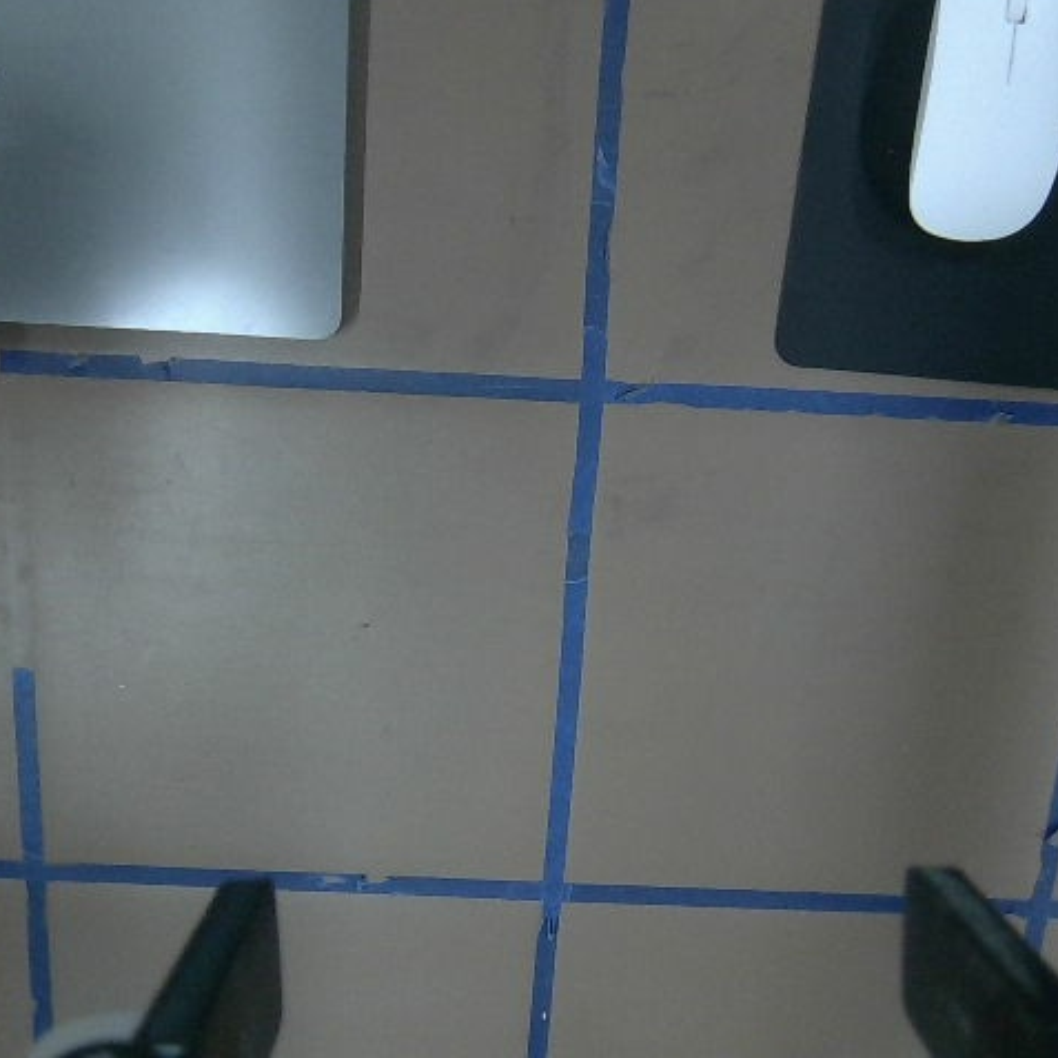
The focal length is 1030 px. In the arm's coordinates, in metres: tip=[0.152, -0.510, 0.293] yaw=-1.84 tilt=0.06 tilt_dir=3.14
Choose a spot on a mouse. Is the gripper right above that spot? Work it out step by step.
Mouse: at (1003, 49)
Where the gripper would land: (526, 546)
Gap right in the image ≈ 0.183 m
Gap up in the image ≈ 0.194 m
Image right, in the arm's axes = (cos(yaw), sin(yaw)) = (cos(-1.84), sin(-1.84)) = (-0.266, -0.964)
Image up, in the arm's axes = (-sin(yaw), cos(yaw)) = (0.964, -0.266)
Move = gap right * image right + gap up * image up = 0.183 * (-0.266, -0.964) + 0.194 * (0.964, -0.266) = (0.138, -0.228) m
New position = tip + move = (0.152, -0.510) + (0.138, -0.228) = (0.290, -0.738) m
Distance to move = sqrt(0.138^2 + (-0.228)^2) = 0.267 m
Lined up (within 0.02 m)? 0.267 >= 0.02, so no
